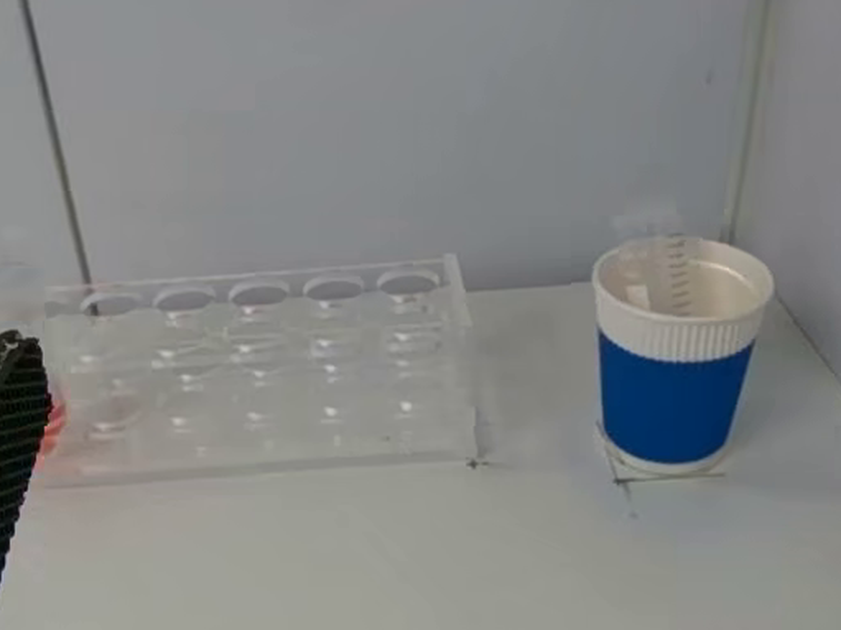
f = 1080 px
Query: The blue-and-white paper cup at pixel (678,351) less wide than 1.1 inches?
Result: No.
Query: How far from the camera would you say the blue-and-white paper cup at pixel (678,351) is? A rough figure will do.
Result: Approximately 18 inches.
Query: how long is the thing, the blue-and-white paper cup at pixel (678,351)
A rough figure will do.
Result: I'd put the blue-and-white paper cup at pixel (678,351) at 4 inches.
